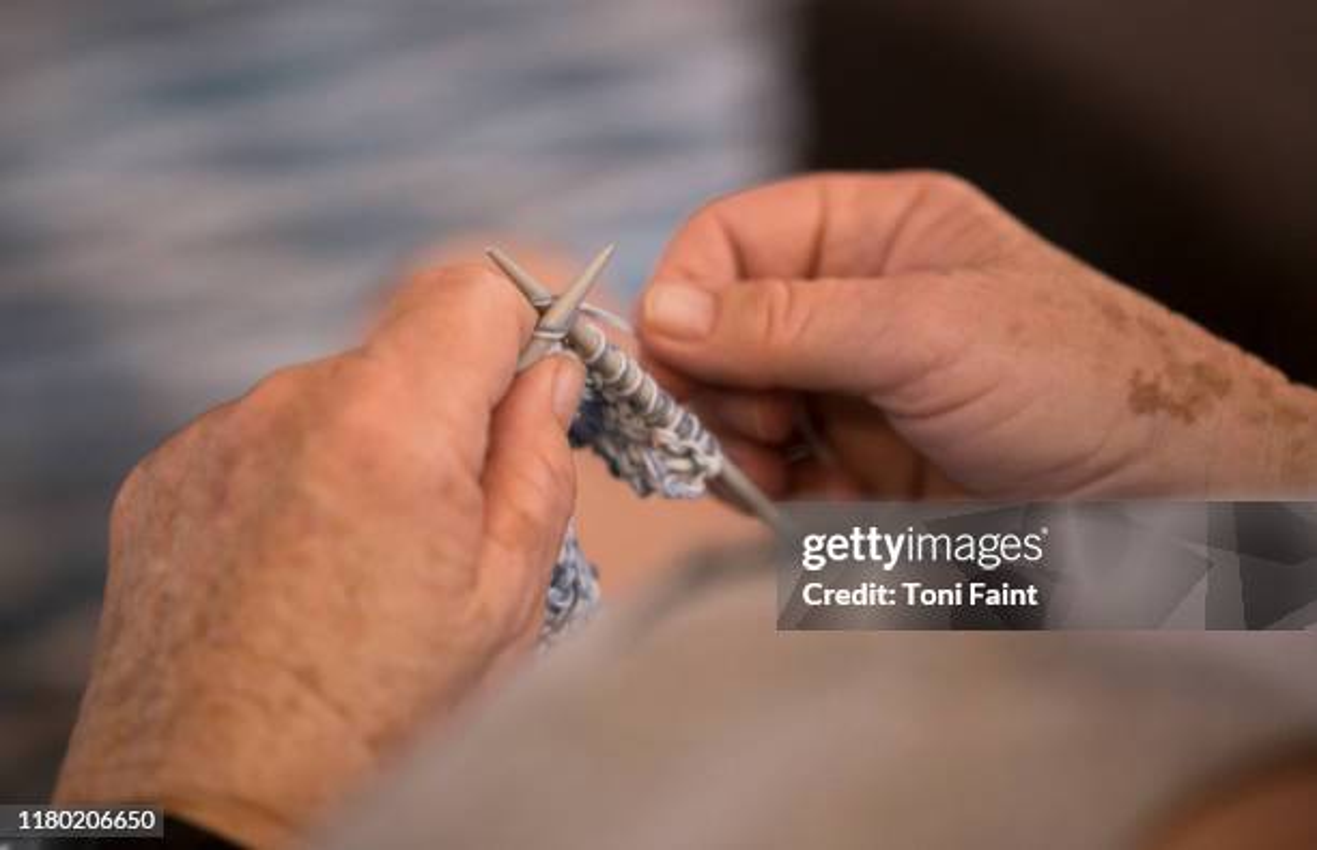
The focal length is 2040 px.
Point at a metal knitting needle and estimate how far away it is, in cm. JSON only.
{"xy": [633, 379], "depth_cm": 42.0}
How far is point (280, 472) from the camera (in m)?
0.357
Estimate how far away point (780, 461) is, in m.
0.501
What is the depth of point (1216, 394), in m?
0.451
